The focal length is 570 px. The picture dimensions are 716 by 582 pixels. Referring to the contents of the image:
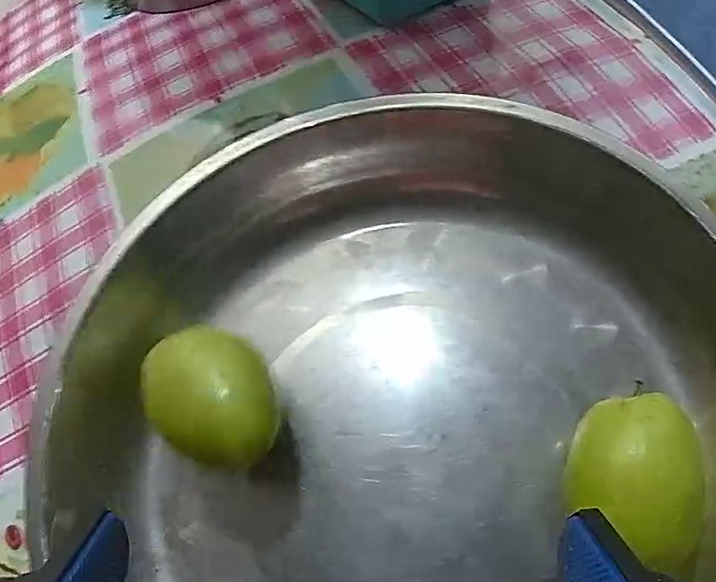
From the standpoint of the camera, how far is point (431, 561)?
14.9cm

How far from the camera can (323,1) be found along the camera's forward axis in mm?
267

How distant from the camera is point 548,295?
7.02 inches

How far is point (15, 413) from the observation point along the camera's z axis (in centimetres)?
19.2

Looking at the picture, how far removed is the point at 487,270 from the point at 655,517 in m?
0.098

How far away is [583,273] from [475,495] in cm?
8.1

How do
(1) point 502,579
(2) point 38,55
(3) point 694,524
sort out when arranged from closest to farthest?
(3) point 694,524, (1) point 502,579, (2) point 38,55

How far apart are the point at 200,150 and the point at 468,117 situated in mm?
116

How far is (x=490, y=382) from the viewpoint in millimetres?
170

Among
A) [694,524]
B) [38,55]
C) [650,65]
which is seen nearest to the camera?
[694,524]

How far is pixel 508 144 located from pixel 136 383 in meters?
0.147

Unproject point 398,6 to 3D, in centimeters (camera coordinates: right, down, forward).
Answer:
(2.0, -13.2, 23.8)

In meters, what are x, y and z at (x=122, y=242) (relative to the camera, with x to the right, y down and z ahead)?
(-0.078, -0.017, 0.176)

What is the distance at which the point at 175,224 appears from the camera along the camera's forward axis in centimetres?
18.2

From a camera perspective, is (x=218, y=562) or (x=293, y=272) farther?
(x=293, y=272)

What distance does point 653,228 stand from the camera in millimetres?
160

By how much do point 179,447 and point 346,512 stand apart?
0.175ft

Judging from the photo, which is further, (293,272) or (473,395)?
(293,272)

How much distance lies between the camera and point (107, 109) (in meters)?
0.256

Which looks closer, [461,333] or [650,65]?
[461,333]

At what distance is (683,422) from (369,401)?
3.70 inches

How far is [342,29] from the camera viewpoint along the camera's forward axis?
9.97 inches

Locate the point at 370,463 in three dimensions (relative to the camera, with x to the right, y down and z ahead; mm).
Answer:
(4, 52, 165)
